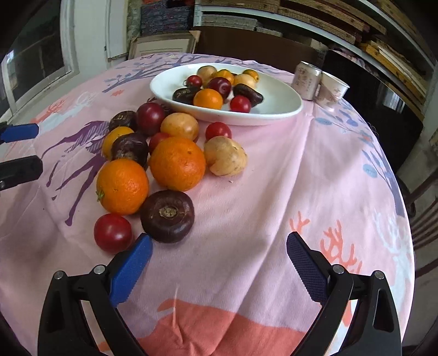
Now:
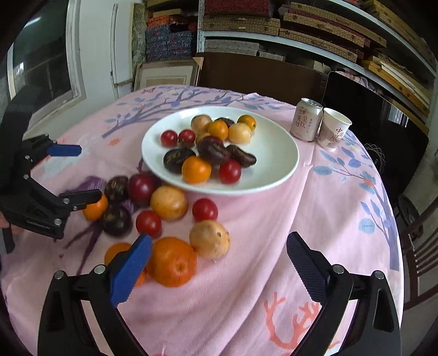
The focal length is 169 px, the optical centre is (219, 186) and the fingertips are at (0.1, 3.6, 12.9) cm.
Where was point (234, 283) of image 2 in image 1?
[255, 200]
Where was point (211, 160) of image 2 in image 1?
[222, 94]
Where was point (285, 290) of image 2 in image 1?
[307, 212]
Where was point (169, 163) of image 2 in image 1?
[179, 98]
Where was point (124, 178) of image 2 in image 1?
[131, 112]
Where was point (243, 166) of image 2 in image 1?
[252, 103]
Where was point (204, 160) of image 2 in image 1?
[216, 92]
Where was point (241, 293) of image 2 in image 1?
[265, 209]
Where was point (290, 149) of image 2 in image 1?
[294, 95]
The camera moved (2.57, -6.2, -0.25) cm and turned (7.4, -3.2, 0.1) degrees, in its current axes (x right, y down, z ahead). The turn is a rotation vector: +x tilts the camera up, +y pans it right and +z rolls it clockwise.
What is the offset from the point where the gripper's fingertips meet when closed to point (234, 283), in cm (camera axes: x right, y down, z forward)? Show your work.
In image 1: (255, 200)
Lens distortion: too large to triangulate
Depth ≈ 14.5 cm
Right of the camera ≈ 1.4 cm
Down from the camera ≈ 9.4 cm
From the fingertips = (right, down, depth) - fingertips = (1.4, 9.4, 14.5) - (0.1, 3.6, 12.9) = (1.3, 5.8, 1.6) cm
Between the fingers? no
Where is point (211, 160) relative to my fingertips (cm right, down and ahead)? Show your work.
In image 1: (222, 94)
Lens distortion: too large to triangulate
Depth ≈ 19.8 cm
Right of the camera = (x - centre x) × depth / focal length = (211 - 219) × 19.8 / 169 = -0.9 cm
Down from the camera = (y - centre y) × depth / focal length = (160 - 186) × 19.8 / 169 = -3.0 cm
From the fingertips = (right, down, depth) - fingertips = (-0.9, -3.0, 19.8) - (0.1, 3.6, 12.9) = (-1.0, -6.6, 6.9) cm
Between the fingers? no
